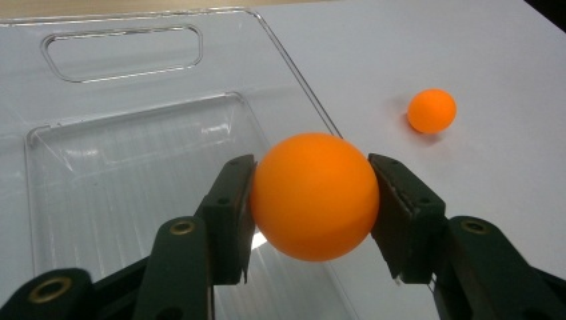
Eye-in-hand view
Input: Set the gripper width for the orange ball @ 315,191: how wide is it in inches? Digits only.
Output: 1.4
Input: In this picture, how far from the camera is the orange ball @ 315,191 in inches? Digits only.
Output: 2.7
